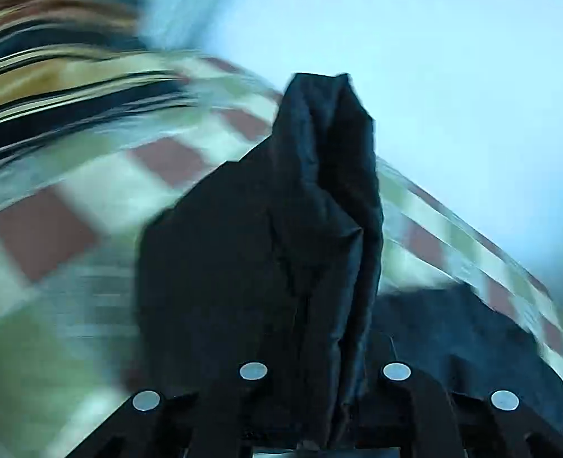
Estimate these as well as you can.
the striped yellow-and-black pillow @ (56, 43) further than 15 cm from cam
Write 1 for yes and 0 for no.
1
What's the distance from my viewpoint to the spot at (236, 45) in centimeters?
85.7 cm
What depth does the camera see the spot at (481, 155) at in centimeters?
72.0 cm
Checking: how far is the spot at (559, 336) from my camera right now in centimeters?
57.4 cm
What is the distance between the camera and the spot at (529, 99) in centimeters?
61.6 cm
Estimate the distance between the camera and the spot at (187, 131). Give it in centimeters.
51.8 cm
